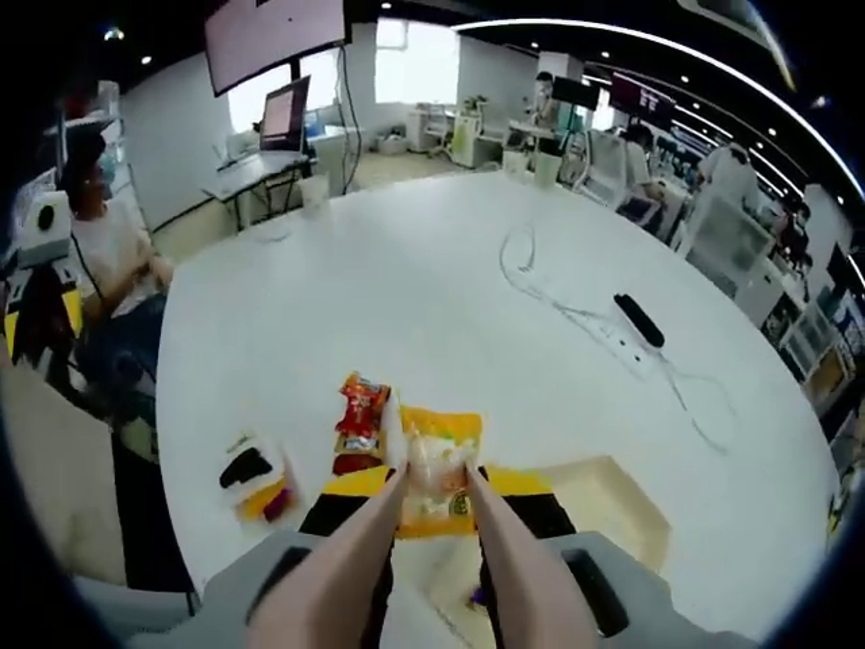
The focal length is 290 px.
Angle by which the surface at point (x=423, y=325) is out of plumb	90 deg
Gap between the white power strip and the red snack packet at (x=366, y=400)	11.2 inches
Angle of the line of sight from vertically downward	44 deg
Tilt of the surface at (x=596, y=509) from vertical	88 deg
